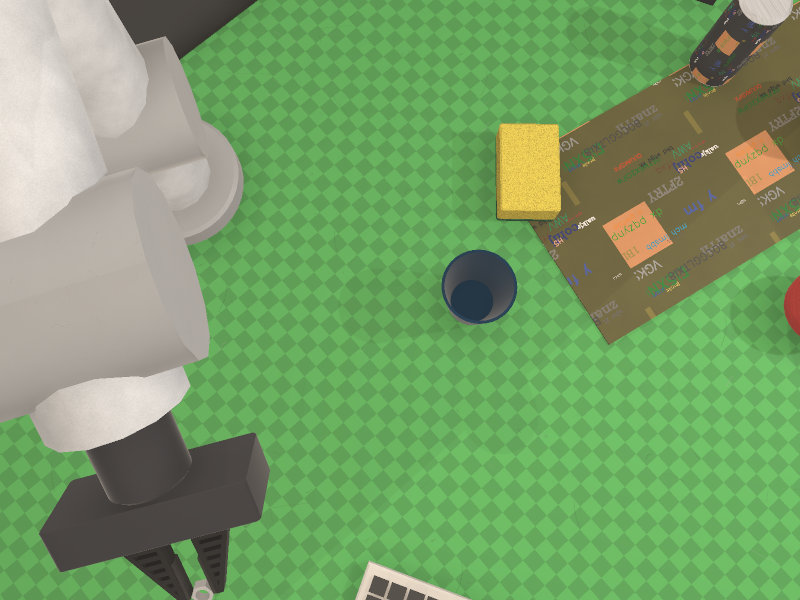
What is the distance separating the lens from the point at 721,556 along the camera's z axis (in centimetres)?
75.1

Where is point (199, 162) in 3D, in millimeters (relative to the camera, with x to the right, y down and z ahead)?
(-204, -140, 750)

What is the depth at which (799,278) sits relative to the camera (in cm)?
76.3

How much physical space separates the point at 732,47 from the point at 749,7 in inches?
2.11

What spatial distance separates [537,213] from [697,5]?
0.337 meters

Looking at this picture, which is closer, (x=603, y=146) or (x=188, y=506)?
(x=188, y=506)

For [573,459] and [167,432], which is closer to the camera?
[167,432]

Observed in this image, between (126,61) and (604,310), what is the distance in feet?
1.728

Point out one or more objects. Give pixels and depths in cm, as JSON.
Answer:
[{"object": "sponge", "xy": [527, 172], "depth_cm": 78.6}, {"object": "cup", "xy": [479, 287], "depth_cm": 80.0}]

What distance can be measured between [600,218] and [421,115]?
233mm

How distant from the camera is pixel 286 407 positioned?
2.554 ft

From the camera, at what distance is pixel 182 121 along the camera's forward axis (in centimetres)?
61.2

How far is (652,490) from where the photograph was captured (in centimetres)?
76.3

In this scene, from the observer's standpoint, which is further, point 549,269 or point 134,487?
point 549,269

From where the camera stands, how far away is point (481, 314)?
794 millimetres

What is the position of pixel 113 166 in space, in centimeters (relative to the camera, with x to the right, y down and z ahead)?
(-24.3, -11.3, 62.5)

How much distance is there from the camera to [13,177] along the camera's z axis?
34.5cm

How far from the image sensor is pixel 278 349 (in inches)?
31.11
